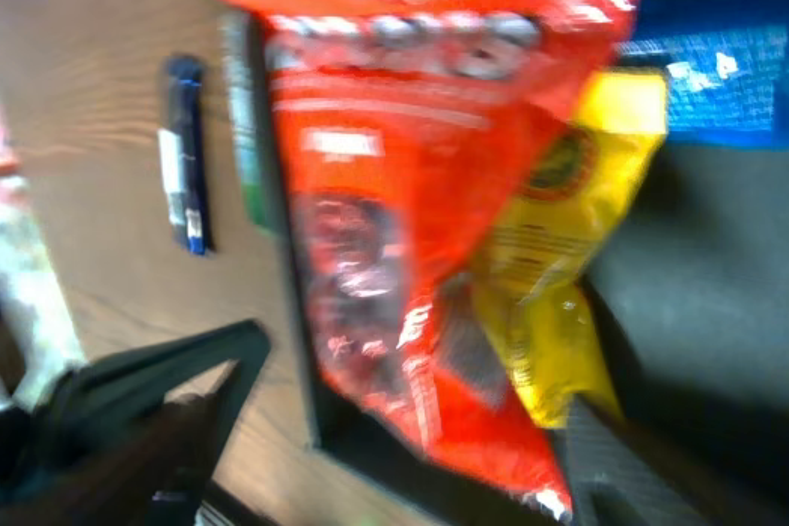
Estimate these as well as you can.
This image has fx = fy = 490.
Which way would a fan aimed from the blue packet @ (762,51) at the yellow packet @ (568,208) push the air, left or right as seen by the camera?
left
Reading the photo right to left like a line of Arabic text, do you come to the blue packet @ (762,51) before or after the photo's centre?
before
